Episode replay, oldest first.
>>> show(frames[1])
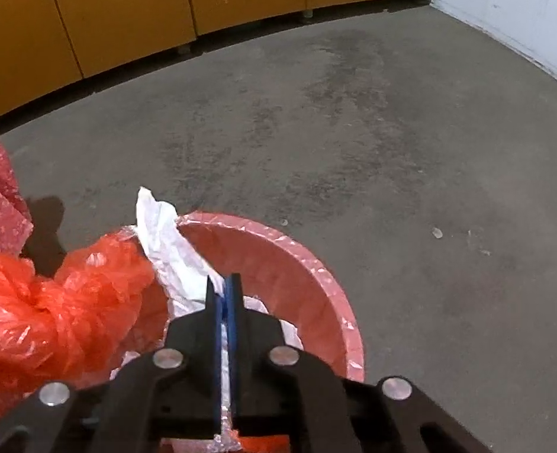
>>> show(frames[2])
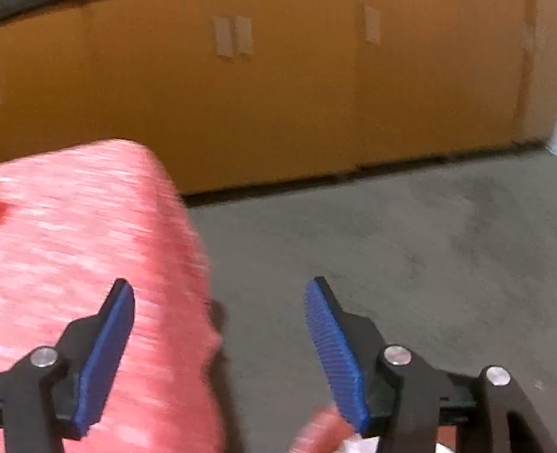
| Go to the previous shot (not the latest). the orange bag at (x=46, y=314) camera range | 12.3 centimetres |
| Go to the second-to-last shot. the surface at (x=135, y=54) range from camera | 94.8 centimetres |
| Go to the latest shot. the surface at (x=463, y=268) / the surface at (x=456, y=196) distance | 35.5 centimetres |
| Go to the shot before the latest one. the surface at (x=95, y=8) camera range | 77.4 centimetres |
